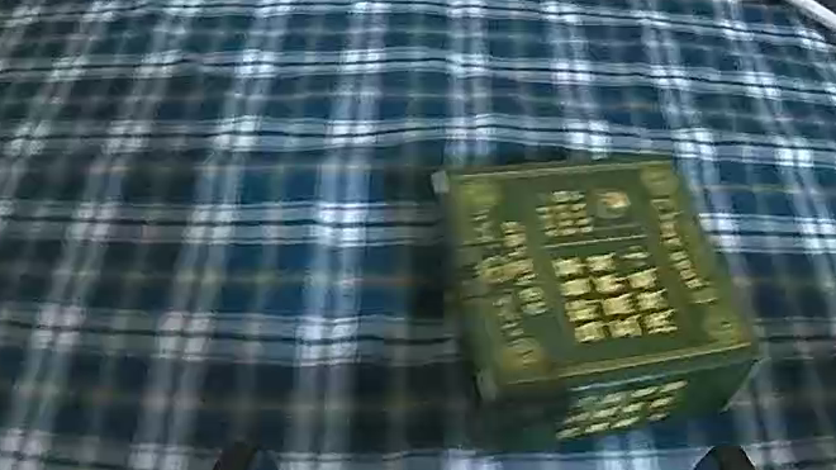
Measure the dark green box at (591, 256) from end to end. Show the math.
Real size ≈ 6.9 cm
Edge pixels: (572, 161), (625, 427)
Size in pixels = √((625 - 572)² + (427 - 161)²) = 271 px
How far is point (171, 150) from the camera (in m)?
0.240
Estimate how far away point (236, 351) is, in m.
0.195
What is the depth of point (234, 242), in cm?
21.8
